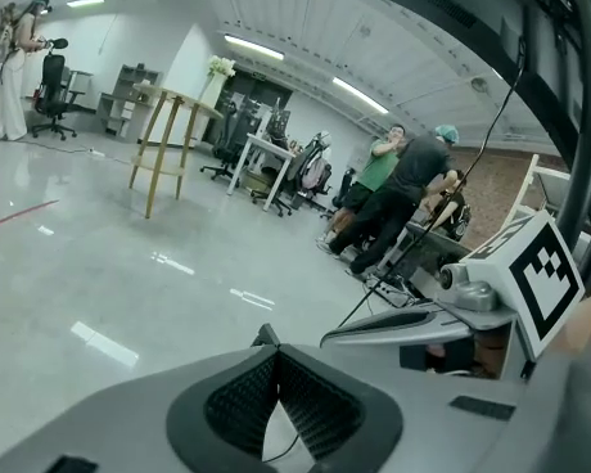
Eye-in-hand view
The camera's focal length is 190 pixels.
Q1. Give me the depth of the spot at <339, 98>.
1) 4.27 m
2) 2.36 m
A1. 1

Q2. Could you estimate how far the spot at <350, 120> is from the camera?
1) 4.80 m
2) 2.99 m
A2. 1

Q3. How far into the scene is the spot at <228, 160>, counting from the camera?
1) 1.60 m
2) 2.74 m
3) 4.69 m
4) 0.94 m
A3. 2

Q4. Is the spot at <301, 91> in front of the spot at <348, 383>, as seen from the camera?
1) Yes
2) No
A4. 2

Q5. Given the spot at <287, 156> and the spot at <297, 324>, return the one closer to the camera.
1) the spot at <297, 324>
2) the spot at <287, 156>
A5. 1

